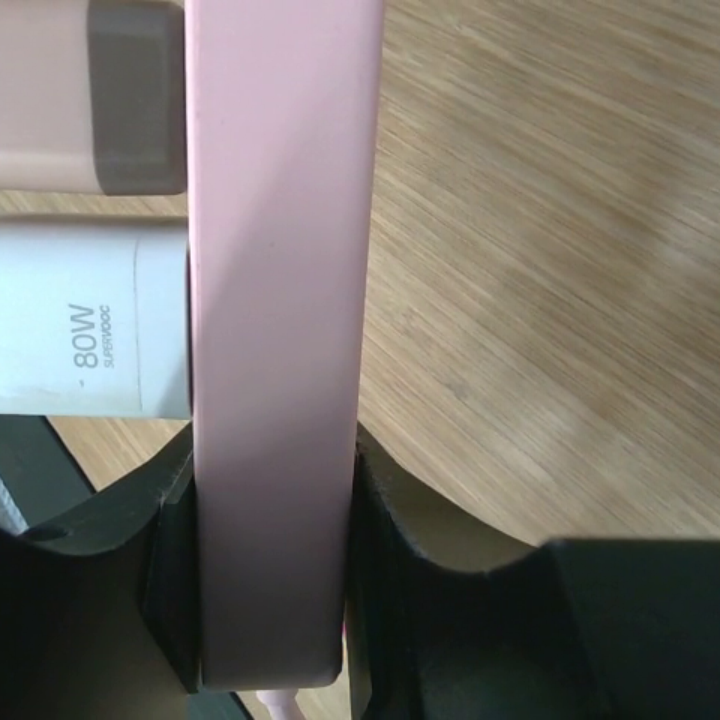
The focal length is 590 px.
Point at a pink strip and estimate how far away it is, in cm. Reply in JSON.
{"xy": [281, 71], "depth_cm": 8.3}
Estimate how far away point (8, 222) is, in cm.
10.1
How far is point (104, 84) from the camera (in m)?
0.086
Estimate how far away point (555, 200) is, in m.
0.191
